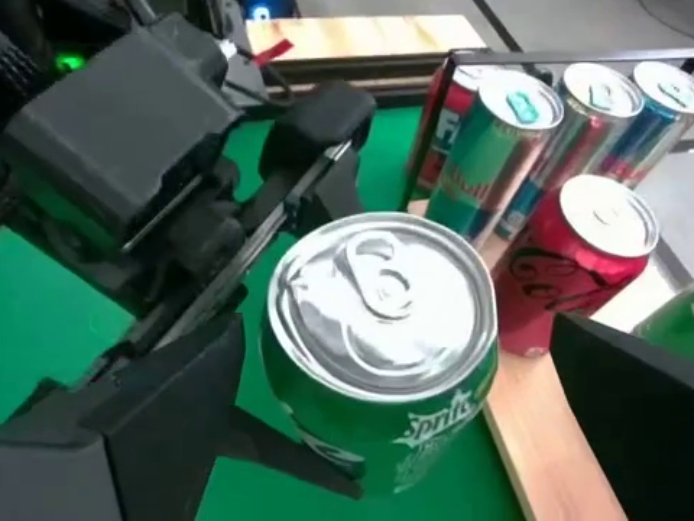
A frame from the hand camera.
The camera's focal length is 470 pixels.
(1) The red can at x=580, y=248 stays where it is. Does the green Sprite can at x=378, y=327 need to move up or down in the image to get there?
Solution: Up
(2) which direction does the red can at x=580, y=248 have to move sideways to be centered in the pic?
Solution: Left
(3) If the red can at x=580, y=248 stays put, which way does the green Sprite can at x=378, y=327 go to reach it, right or left?
Solution: Right
(4) Compared with the green Sprite can at x=378, y=327, is the red can at x=580, y=248 closer to the camera or farther from it?
Solution: Farther
(5) Is the green Sprite can at x=378, y=327 too wide to fit between gripper fingers that open to 1.2 inches? Answer yes or no.
Solution: Yes
